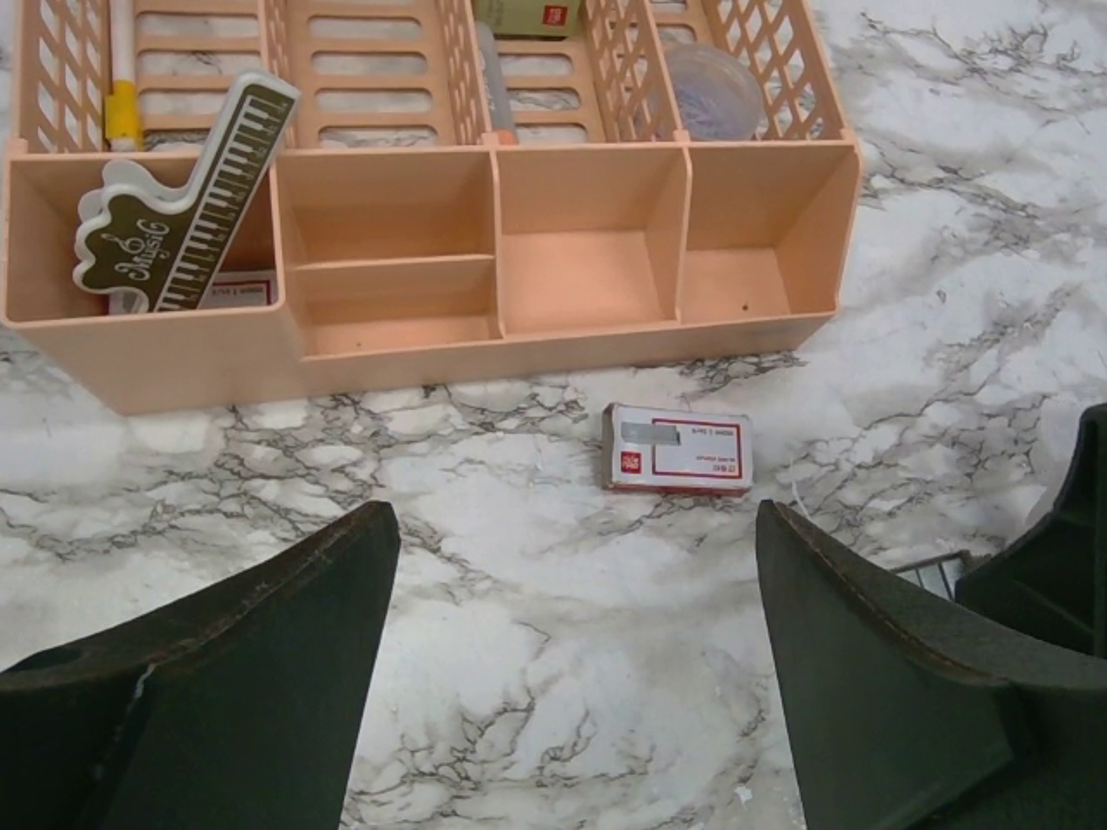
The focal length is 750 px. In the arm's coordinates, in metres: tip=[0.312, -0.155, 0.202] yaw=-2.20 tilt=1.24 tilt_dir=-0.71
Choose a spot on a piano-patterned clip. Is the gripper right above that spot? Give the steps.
Piano-patterned clip: pixel (182, 208)
Where the gripper would land: (491, 620)
Gap right in the image ≈ -0.119 m
Gap up in the image ≈ 0.126 m
Image right, in the arm's axes = (cos(yaw), sin(yaw)) = (cos(-2.20), sin(-2.20)) = (-0.589, -0.808)
Image up, in the arm's axes = (-sin(yaw), cos(yaw)) = (0.808, -0.589)
Move = gap right × image right + gap up × image up = -0.119 × (-0.589, -0.808) + 0.126 × (0.808, -0.589) = (0.172, 0.022) m
Target = tip + move = (0.312, -0.155) + (0.172, 0.022) = (0.484, -0.133) m
Distance to move = √(0.172² + 0.022²) = 0.173 m
Lined up (within 0.02 m)? 0.173 ≥ 0.02, so no
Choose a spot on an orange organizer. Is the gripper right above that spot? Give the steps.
Orange organizer: pixel (424, 338)
Where the gripper would land: (491, 620)
Gap right in the image ≈ -0.037 m
Gap up in the image ≈ 0.122 m
Image right, in the arm's axes = (cos(yaw), sin(yaw)) = (cos(-2.20), sin(-2.20)) = (-0.589, -0.808)
Image up, in the arm's axes = (-sin(yaw), cos(yaw)) = (0.808, -0.589)
Move = gap right × image right + gap up × image up = -0.037 × (-0.589, -0.808) + 0.122 × (0.808, -0.589) = (0.120, -0.042) m
Target = tip + move = (0.312, -0.155) + (0.120, -0.042) = (0.432, -0.197) m
Distance to move = √(0.120² + (-0.042)²) = 0.127 m
Lined up (within 0.02 m)? 0.127 ≥ 0.02, so no
